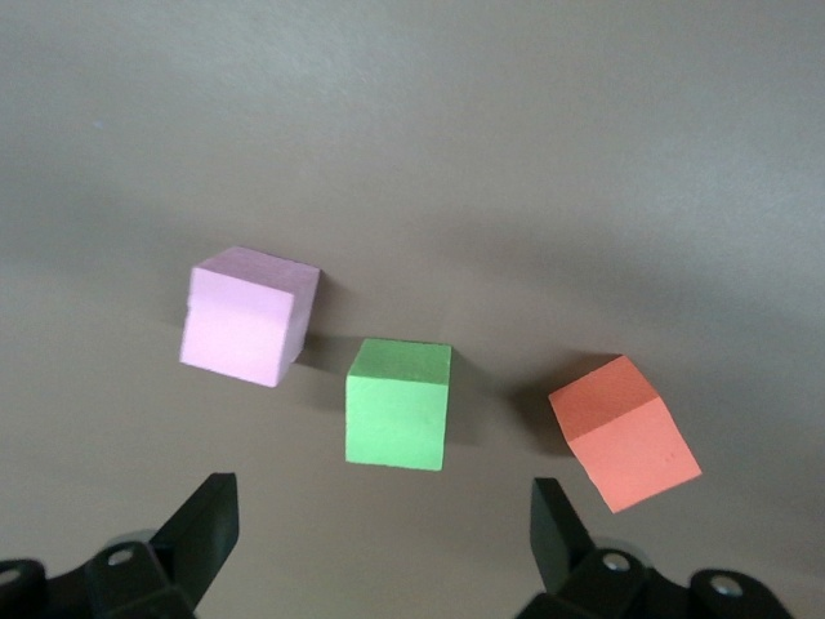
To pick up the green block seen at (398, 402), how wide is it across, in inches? Maybe 2.4 in.
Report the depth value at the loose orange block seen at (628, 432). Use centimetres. The camera is 29.6 cm from the loose orange block seen at (628, 432).
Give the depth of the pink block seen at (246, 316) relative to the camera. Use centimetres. It's roughly 28.6 cm from the lens.
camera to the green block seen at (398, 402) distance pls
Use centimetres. Roughly 29.9 cm from the viewpoint.
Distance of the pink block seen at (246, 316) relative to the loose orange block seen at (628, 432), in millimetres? I'd say 234 mm.
